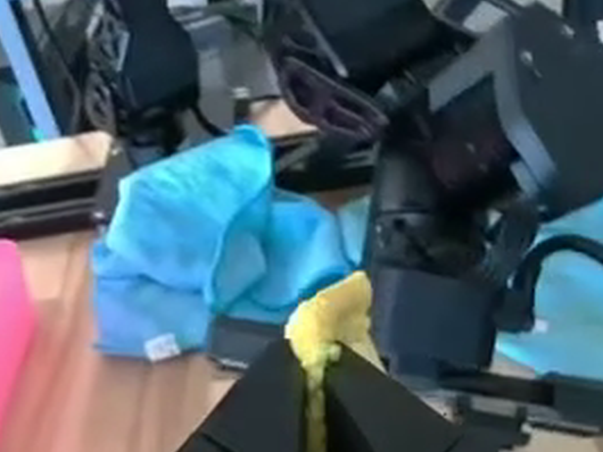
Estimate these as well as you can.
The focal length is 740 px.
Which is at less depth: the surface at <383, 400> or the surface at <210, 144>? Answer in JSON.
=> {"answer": "surface at <383, 400>"}
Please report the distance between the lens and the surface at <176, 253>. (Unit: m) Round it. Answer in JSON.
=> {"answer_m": 0.56}
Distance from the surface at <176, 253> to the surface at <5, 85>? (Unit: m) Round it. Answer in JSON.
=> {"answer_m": 1.64}
